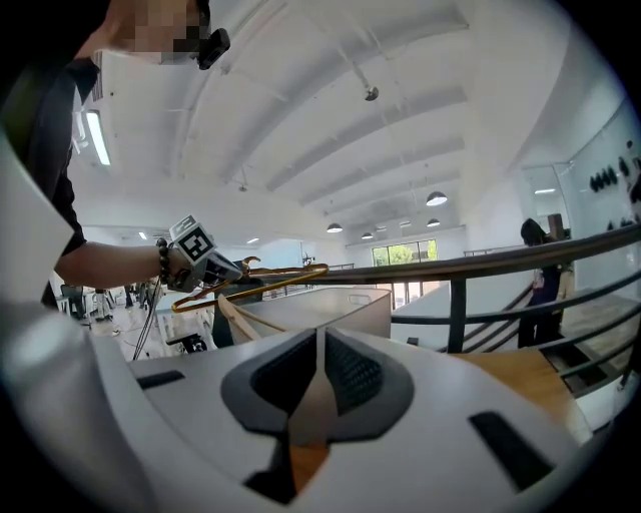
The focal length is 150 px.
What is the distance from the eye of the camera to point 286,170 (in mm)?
3846

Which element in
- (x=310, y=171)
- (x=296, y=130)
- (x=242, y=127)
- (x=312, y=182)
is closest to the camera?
(x=242, y=127)

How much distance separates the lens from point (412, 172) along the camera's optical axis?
12.379ft

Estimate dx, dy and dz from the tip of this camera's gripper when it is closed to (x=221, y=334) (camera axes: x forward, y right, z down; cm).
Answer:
(82.1, -73.9, 56.9)

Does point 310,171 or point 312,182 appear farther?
point 312,182

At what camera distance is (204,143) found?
2.102 metres

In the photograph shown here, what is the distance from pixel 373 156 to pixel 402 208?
300.8 cm

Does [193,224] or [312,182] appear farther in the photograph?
[312,182]

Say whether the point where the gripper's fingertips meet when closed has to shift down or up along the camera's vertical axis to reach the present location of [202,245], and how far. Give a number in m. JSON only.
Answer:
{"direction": "up", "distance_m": 0.065}

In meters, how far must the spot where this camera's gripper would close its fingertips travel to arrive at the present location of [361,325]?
0.182

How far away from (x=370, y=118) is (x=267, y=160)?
2.495m

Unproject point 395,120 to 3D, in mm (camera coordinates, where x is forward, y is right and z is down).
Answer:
(2146, 1416, -2502)

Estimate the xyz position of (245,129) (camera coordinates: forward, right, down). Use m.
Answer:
(2.165, -1.396, -2.273)

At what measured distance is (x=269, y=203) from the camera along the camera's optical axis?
180.60 inches

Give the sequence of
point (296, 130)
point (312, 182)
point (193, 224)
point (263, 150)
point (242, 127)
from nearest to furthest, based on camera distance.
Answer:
point (193, 224) < point (242, 127) < point (296, 130) < point (263, 150) < point (312, 182)

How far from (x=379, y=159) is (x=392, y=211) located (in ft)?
8.912

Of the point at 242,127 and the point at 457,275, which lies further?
the point at 242,127

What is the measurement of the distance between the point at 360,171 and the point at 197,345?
5.266m

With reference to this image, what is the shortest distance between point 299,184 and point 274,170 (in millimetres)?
974

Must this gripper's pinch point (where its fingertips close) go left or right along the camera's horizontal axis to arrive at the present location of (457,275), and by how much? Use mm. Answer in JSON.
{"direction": "right", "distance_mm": 499}

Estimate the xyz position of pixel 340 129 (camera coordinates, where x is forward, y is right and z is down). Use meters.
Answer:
(2.583, 0.394, -2.515)

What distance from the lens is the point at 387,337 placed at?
320mm

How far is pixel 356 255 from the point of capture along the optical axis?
663.6 centimetres

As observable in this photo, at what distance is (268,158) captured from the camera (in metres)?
3.204

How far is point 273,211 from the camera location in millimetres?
4705

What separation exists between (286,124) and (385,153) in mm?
2480

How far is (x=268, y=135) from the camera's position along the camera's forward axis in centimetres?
226.9
